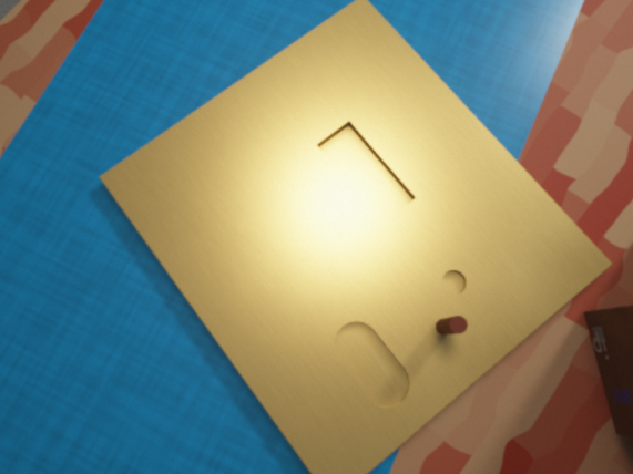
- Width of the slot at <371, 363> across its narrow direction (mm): 24 millimetres
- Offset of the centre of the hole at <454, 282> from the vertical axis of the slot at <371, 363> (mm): 62 millimetres
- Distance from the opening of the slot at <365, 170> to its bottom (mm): 7 millimetres
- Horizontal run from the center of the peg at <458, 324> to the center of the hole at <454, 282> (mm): 24 millimetres
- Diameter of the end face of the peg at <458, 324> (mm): 8 millimetres
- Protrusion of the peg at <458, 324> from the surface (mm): 29 millimetres
